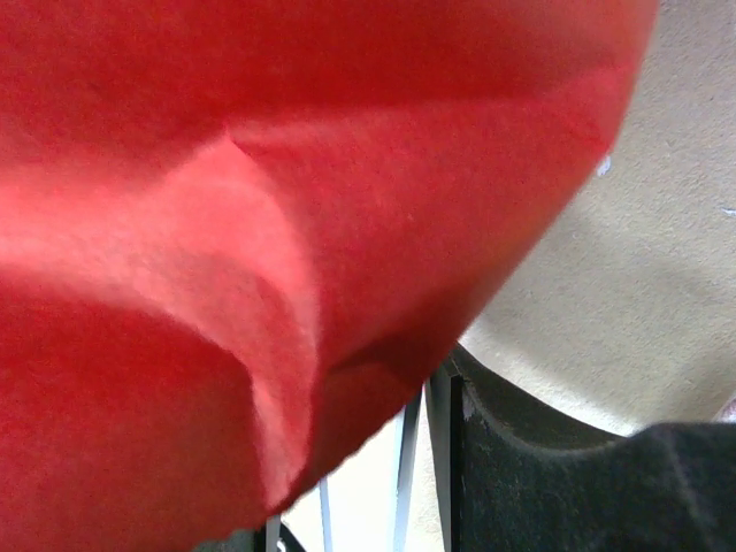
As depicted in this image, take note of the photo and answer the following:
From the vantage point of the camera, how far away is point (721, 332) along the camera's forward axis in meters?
0.13

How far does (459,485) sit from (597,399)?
8.7 cm

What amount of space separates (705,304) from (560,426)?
89mm

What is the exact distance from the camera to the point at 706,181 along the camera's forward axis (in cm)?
13.2

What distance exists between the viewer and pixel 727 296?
0.434 ft

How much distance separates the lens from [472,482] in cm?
8.0

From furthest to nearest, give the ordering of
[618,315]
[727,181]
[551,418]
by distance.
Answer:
[618,315] → [727,181] → [551,418]

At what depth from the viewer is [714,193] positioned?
13.1 centimetres

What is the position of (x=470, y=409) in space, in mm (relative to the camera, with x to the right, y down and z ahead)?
(18, 23, 85)

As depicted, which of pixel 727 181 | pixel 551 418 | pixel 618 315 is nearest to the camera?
pixel 551 418

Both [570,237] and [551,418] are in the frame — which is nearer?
[551,418]

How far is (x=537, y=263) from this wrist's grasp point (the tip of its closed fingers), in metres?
0.06

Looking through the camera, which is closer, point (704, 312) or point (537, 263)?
point (704, 312)

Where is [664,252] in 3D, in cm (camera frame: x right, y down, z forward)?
(8.4, -0.7, 14.0)

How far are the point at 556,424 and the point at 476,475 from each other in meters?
0.01

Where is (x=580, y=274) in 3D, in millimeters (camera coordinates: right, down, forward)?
(66, -1, 154)

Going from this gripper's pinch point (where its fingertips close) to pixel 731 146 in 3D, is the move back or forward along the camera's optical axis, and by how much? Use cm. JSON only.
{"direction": "back", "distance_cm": 2.2}

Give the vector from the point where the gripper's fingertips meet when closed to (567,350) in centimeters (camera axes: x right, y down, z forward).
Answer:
(6.7, 0.6, 1.1)

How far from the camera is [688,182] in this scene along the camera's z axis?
0.13m

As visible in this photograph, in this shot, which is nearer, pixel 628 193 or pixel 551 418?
pixel 551 418

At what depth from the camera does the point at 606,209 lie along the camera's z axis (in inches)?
5.80

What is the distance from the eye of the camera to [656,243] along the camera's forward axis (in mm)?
141

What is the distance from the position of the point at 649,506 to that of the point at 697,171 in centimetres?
12.5

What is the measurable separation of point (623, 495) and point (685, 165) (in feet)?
0.41

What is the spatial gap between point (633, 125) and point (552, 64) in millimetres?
52

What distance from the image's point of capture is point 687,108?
0.13m

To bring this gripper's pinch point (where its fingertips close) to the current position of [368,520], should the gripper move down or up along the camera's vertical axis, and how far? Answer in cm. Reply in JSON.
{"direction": "down", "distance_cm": 9.1}
